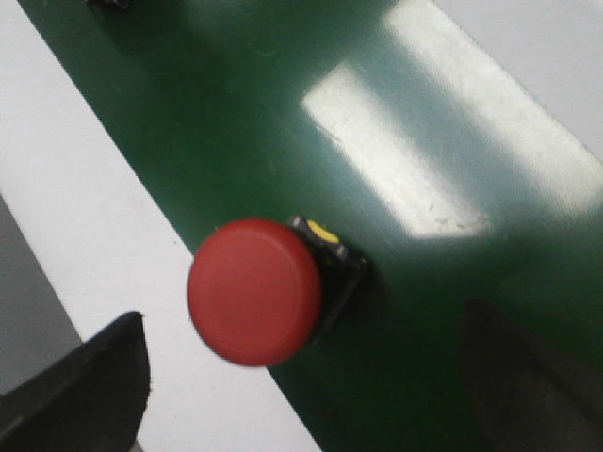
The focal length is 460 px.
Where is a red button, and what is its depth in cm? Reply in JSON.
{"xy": [254, 280], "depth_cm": 11.8}
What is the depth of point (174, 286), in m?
0.30
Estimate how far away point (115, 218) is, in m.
0.31
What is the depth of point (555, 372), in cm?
8.0
